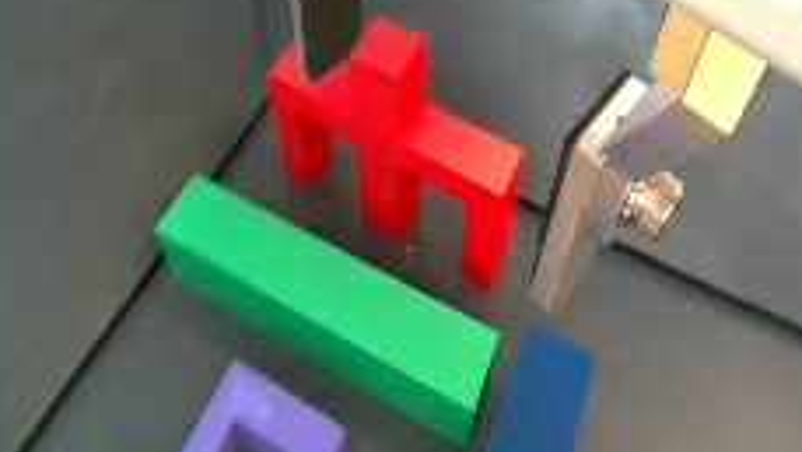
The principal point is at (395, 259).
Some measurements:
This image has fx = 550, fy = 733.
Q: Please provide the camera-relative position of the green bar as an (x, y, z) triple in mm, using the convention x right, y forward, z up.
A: (8, 281, -35)
